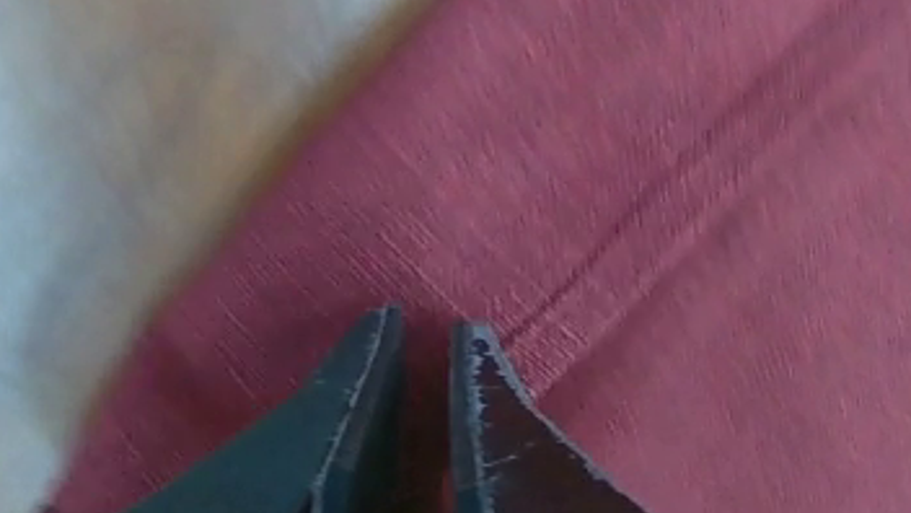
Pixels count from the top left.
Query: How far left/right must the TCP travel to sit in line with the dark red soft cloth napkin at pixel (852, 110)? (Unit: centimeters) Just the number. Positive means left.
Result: -7.8
